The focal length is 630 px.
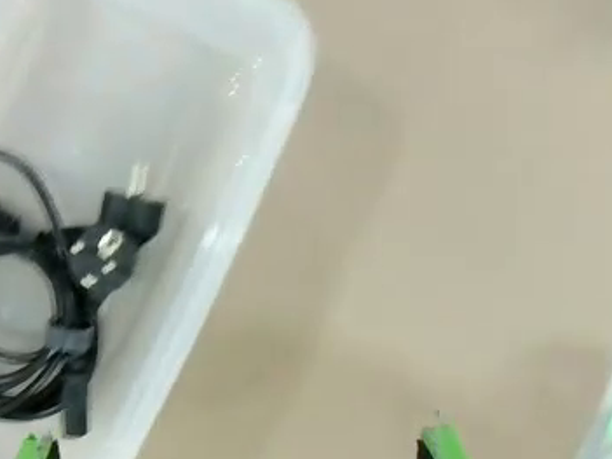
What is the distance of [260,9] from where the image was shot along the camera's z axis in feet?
0.96

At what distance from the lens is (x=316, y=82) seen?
1.354 ft

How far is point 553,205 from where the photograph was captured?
0.45m

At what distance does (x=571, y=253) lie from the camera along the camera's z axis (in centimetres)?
46.0

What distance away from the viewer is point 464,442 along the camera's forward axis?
0.45m

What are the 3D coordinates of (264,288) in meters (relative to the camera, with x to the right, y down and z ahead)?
(-0.027, 0.039, 0.415)

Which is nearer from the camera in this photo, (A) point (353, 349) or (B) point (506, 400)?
(A) point (353, 349)

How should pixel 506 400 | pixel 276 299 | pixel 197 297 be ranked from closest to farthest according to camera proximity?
pixel 197 297 < pixel 276 299 < pixel 506 400

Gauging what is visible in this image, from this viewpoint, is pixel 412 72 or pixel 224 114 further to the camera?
pixel 412 72

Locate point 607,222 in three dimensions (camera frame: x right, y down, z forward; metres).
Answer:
(0.240, -0.009, 0.465)

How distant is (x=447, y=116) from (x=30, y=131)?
27.8 cm

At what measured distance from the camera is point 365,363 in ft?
1.42

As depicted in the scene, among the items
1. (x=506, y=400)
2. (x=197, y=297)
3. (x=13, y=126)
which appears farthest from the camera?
(x=506, y=400)

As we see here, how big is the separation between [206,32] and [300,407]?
0.25 m

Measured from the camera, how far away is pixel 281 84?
0.31 m

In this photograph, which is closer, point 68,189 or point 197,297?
point 197,297

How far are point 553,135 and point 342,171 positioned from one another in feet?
0.55

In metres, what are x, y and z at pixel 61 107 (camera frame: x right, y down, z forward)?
(-0.152, -0.079, 0.374)

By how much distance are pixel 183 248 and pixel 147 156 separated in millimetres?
63

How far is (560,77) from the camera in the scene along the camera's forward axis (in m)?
0.45

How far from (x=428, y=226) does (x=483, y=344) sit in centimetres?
9.9

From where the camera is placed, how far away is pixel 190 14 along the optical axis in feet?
1.11

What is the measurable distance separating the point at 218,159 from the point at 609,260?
1.029 ft
